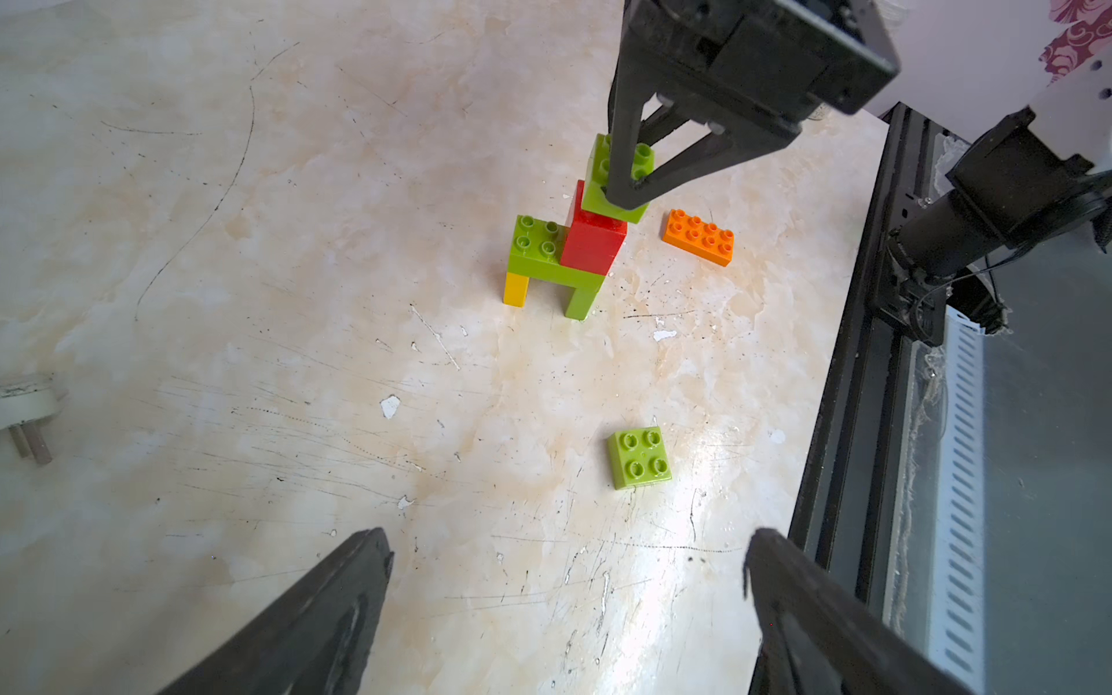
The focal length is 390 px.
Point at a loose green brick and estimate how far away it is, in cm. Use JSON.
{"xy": [640, 458], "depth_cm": 24.2}
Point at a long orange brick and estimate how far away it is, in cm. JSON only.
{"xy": [698, 236], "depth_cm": 34.5}
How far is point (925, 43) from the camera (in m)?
0.52
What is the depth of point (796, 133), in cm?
12.4
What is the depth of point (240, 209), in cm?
28.1
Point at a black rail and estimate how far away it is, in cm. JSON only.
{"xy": [842, 421], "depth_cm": 30.8}
